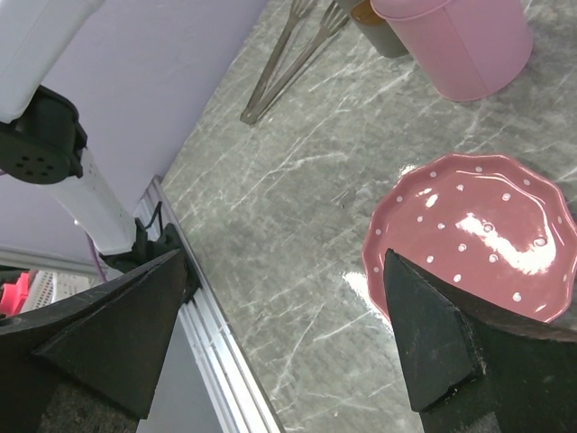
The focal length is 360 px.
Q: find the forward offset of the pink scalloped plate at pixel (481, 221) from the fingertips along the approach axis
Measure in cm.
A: ~13.3cm.
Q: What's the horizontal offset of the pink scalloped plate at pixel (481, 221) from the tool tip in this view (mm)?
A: 184mm to the right.
